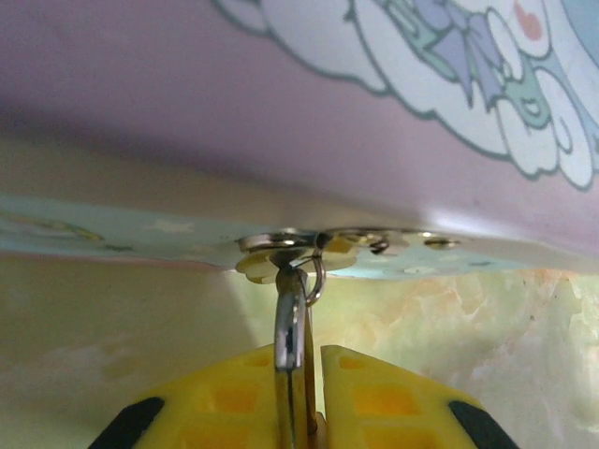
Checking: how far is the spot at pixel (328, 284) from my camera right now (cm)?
That's 12.0cm.
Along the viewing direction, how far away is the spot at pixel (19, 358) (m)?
Around 0.072m.
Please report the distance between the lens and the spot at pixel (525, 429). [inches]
Close to 6.8in.
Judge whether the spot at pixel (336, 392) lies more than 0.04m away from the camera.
yes
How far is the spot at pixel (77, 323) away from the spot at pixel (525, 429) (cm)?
roughly 19.7cm
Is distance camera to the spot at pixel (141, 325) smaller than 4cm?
no
